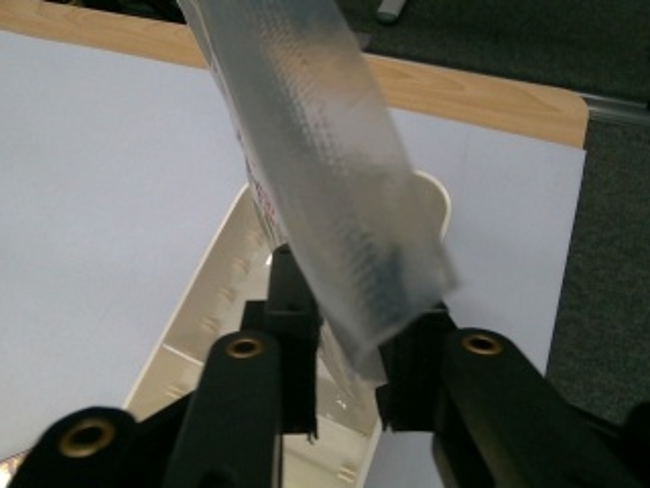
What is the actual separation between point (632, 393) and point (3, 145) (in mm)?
1107

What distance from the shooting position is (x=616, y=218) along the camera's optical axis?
1.053 meters

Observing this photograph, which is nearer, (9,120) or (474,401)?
(474,401)

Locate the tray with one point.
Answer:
(204, 336)

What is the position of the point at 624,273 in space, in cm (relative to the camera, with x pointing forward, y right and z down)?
(99.5, 64.9, 6.4)

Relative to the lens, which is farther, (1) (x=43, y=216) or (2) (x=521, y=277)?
(1) (x=43, y=216)

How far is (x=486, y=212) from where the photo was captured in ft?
1.146

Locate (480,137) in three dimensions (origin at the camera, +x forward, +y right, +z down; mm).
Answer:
(380, 130, -90)

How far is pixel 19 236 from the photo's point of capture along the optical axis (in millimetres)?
375

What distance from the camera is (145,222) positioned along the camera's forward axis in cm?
37.0

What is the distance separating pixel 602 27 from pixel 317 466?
1.508 metres

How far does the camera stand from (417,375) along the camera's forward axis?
8.2 cm

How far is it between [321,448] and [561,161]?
0.285m

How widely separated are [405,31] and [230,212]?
4.157ft

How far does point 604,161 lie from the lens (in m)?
1.119

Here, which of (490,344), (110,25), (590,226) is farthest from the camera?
(590,226)

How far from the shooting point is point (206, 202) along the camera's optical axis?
14.72 inches

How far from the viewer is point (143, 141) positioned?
41.0 cm
